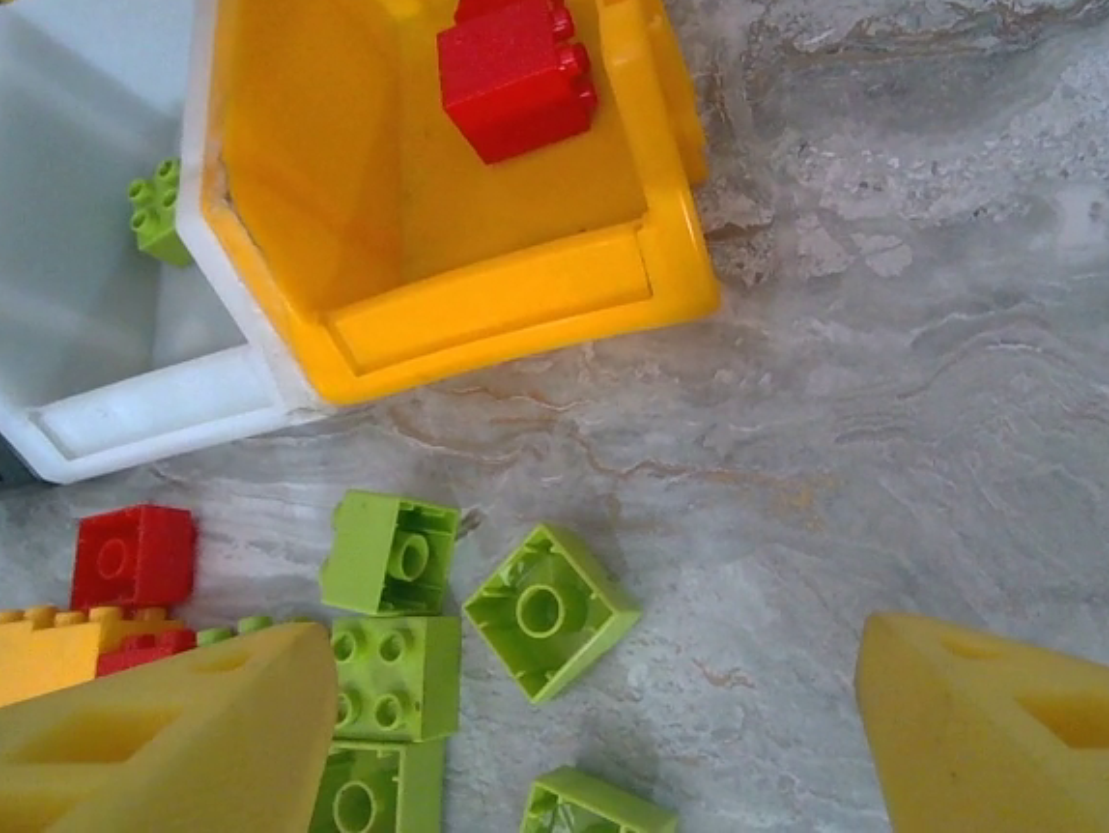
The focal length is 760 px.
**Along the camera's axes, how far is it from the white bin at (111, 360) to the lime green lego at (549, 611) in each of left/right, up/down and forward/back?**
right by 17.1 cm, down by 6.8 cm, back by 8.3 cm

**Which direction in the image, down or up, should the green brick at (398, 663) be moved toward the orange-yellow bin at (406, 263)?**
up

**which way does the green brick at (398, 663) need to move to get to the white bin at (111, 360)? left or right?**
left

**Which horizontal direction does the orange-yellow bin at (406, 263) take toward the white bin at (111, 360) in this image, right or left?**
left

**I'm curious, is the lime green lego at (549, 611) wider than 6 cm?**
no

